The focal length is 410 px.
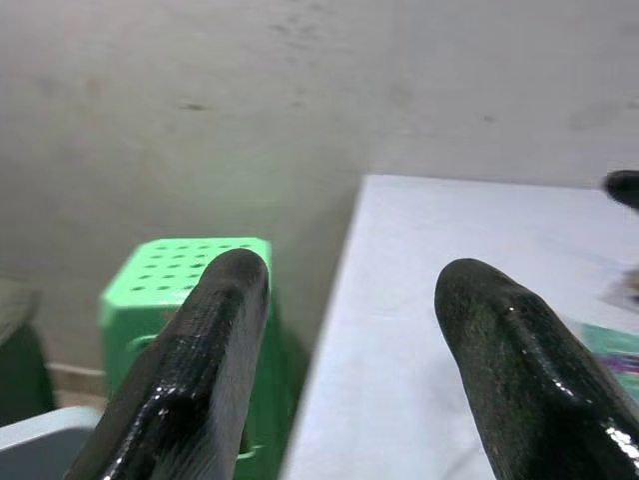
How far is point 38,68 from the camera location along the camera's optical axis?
2.773ft

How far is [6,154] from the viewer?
36.31 inches

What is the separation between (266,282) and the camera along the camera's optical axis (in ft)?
0.325

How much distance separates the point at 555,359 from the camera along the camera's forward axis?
0.199ft

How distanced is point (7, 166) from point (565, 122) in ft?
4.098

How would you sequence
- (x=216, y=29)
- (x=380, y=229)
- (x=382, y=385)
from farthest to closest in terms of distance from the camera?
(x=216, y=29), (x=380, y=229), (x=382, y=385)

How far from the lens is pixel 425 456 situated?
204 mm

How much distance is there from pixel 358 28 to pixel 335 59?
0.076 metres

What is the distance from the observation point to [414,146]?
85.0cm

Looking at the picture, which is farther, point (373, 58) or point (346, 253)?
point (373, 58)

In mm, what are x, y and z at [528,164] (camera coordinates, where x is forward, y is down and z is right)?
(852, -163, 441)

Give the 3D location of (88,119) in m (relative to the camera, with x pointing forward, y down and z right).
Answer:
(0.868, -0.264, -0.506)

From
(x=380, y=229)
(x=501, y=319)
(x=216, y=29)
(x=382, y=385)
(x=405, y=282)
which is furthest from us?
(x=216, y=29)

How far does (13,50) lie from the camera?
839 millimetres

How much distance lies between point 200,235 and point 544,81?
81.5 centimetres

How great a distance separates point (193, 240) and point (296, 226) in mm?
224

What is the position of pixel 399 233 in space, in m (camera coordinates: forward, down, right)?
(0.515, -0.010, 0.100)

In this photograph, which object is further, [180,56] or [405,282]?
[180,56]

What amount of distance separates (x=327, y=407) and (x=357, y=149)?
687mm

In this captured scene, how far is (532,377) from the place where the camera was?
0.199 ft

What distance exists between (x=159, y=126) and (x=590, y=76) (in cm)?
91.0

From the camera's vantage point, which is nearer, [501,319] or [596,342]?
[501,319]

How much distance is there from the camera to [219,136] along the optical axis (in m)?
0.855
